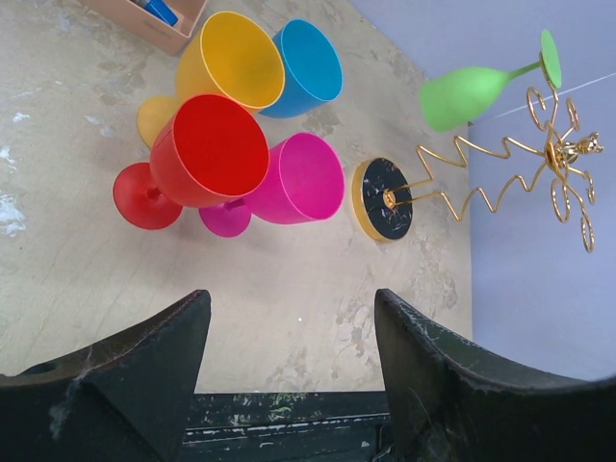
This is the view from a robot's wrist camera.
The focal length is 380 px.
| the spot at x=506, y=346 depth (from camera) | 836 millimeters. |
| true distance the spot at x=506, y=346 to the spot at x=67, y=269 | 855 millimeters. |
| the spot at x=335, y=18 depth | 680 millimeters. |
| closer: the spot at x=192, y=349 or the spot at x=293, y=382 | The spot at x=192, y=349. |
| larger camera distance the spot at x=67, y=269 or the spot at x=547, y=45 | The spot at x=547, y=45. |
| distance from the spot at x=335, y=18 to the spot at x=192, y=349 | 709 millimeters. |
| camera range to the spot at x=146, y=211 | 400 millimeters. |
